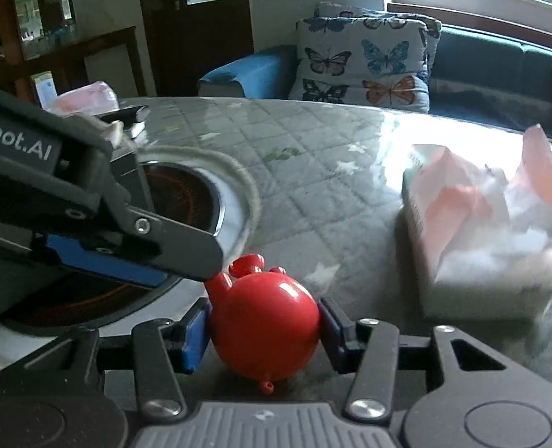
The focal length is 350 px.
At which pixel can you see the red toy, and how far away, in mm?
(267, 332), 120 mm

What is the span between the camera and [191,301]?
20.6 centimetres

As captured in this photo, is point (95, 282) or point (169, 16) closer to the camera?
point (95, 282)

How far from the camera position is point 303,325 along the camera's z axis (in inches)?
4.81

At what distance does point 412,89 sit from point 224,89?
2.432 feet

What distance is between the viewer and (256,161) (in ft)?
1.124

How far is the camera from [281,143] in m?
0.374

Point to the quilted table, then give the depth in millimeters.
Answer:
(312,179), 305 millimeters

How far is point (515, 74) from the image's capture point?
1236 millimetres

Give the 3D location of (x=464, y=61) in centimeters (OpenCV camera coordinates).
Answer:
(87.8, -75.1, 132.2)

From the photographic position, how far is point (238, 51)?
2093 mm

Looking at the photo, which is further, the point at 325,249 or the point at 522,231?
the point at 325,249

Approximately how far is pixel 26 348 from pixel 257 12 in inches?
80.29

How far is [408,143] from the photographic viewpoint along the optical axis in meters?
0.357

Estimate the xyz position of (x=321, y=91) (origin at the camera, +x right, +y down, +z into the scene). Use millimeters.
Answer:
(194, -563, 1401)

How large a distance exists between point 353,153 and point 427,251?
200mm

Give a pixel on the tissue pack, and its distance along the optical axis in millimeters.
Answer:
[485, 240], 136 millimeters

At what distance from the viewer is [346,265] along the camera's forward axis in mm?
217

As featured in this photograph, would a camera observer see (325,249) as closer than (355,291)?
No

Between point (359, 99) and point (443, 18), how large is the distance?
950 millimetres
